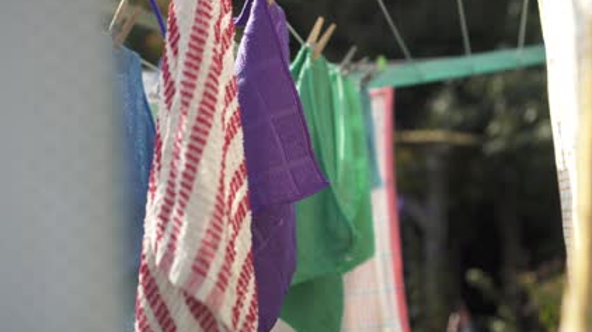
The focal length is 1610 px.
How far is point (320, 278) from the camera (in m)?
2.58
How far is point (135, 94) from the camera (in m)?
2.32
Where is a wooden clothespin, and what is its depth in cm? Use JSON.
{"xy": [126, 28], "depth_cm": 235.0}
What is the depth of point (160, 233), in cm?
185.5
